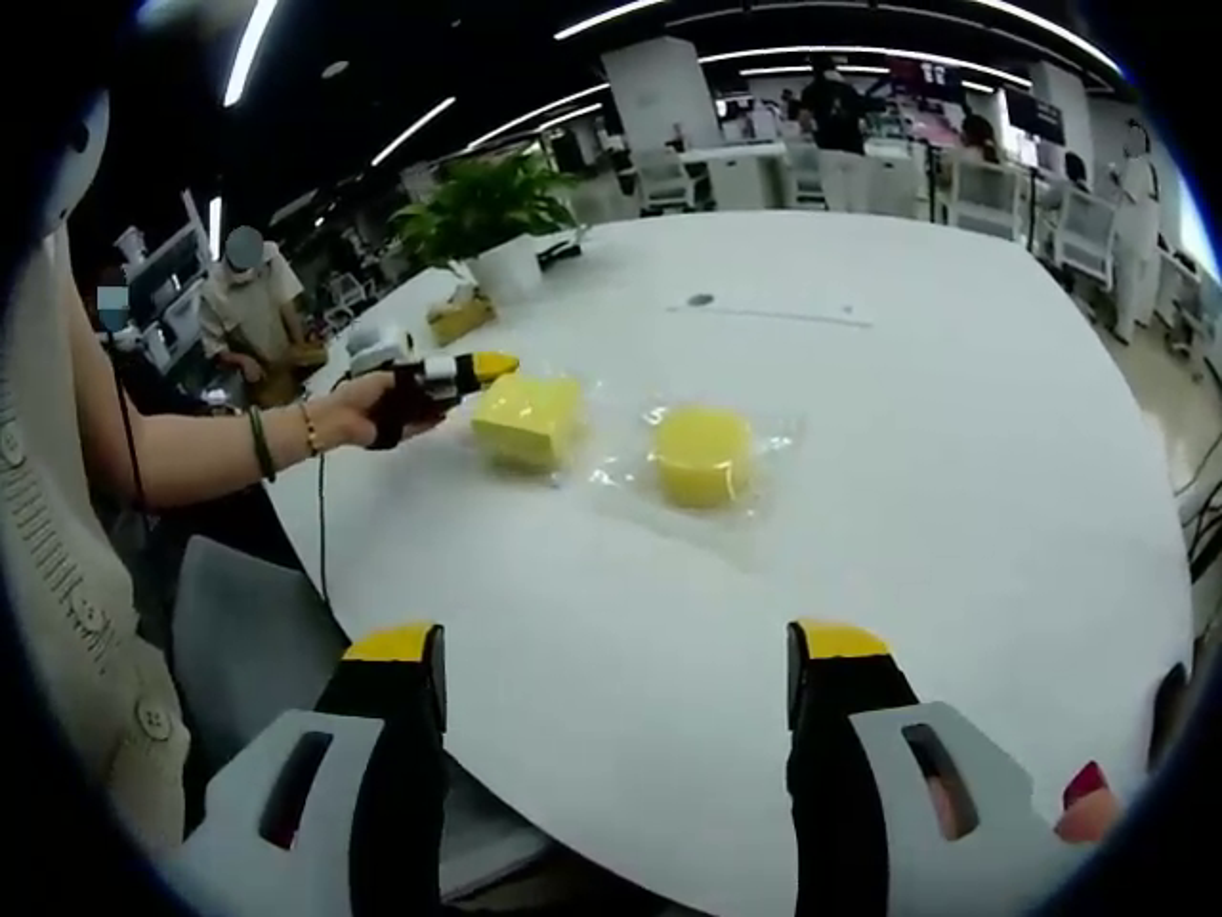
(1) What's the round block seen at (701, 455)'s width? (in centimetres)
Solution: 7 centimetres
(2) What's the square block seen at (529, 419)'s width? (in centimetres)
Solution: 11 centimetres
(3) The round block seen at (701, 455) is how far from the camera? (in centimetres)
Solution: 29 centimetres
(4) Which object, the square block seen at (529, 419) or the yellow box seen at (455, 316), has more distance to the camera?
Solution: the yellow box
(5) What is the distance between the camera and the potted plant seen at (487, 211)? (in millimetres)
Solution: 648 millimetres
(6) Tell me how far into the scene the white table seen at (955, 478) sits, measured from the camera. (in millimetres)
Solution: 238 millimetres
